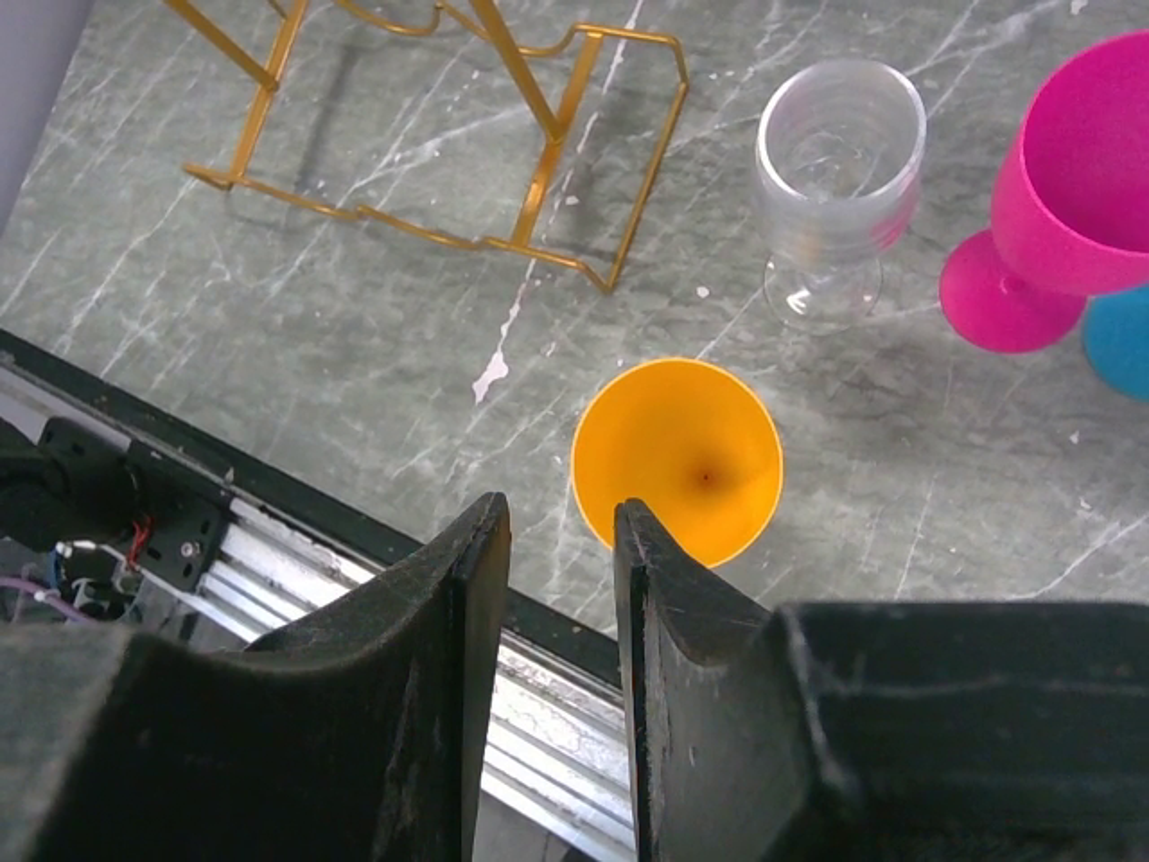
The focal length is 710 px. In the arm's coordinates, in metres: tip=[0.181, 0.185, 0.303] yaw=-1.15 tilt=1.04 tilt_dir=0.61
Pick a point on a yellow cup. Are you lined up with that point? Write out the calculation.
Yellow cup: at (675, 435)
Spot straight below the gripper: (705, 512)
Offset right in the picture ≈ -0.014 m
Offset up in the picture ≈ 0.037 m
Picture right, in the arm's axes = (cos(yaw), sin(yaw)) = (cos(-1.15), sin(-1.15)) = (0.408, -0.913)
Picture up, in the arm's axes = (-sin(yaw), cos(yaw)) = (0.913, 0.408)
Move = offset right × picture right + offset up × picture up = -0.014 × (0.408, -0.913) + 0.037 × (0.913, 0.408) = (0.028, 0.028) m
Target = tip + move = (0.181, 0.185) + (0.028, 0.028) = (0.209, 0.213) m
Distance to move = √(0.028² + 0.028²) = 0.040 m
Lined up (within 0.02 m)? 0.040 ≥ 0.02, so no
